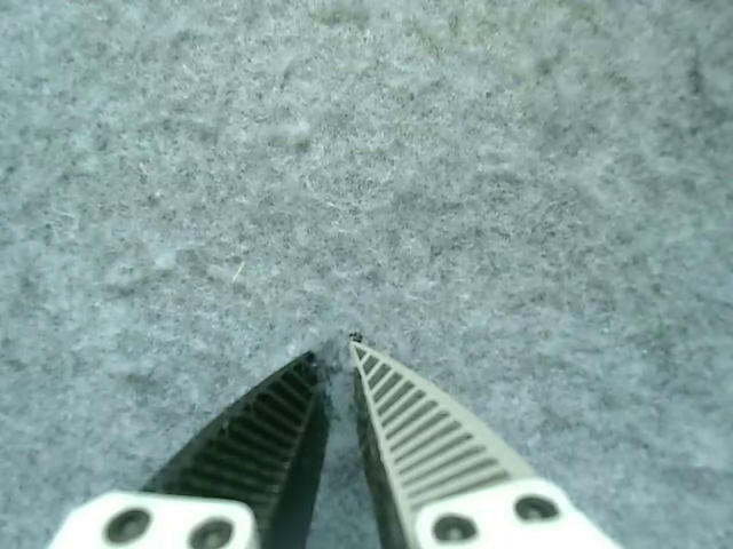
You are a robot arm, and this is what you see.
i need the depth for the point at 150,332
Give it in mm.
138mm
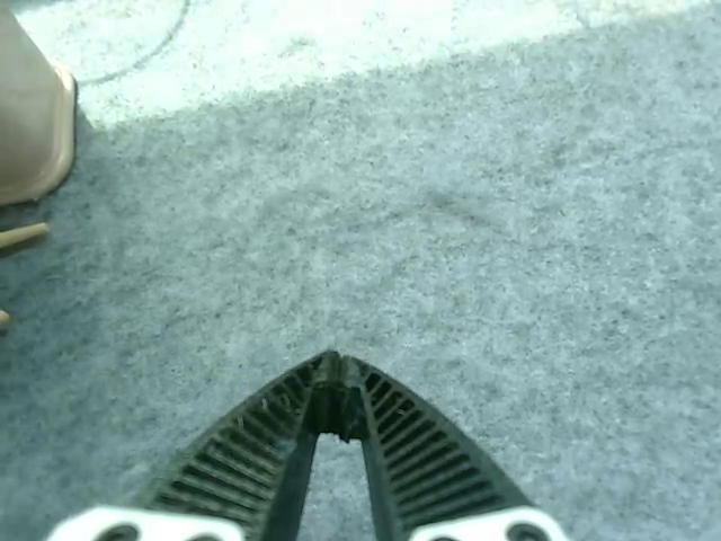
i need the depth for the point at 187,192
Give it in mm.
193mm
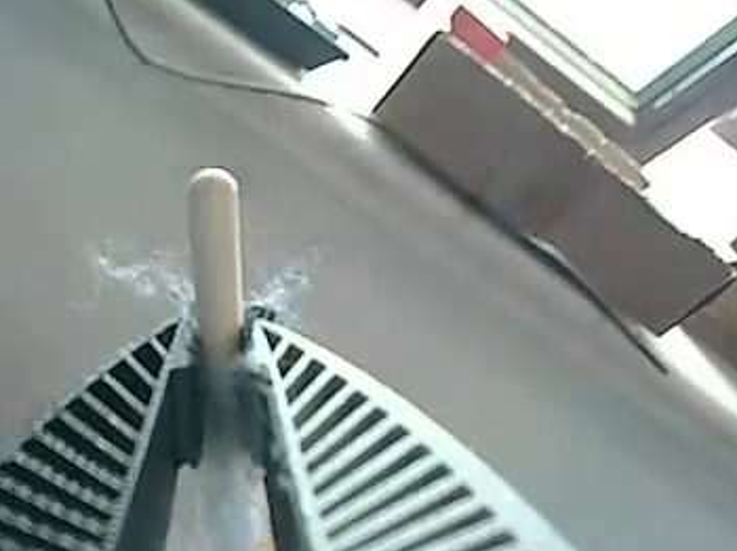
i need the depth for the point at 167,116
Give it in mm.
451mm
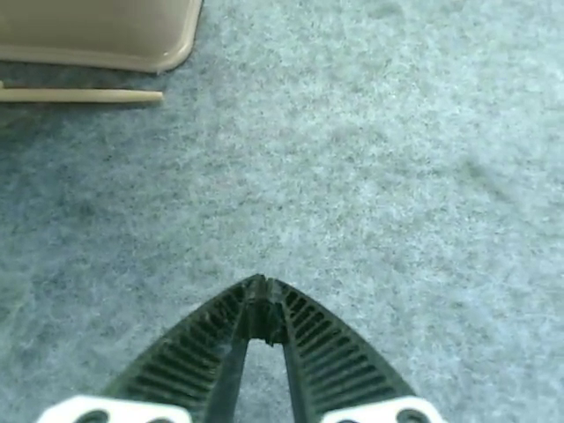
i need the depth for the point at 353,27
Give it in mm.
206mm
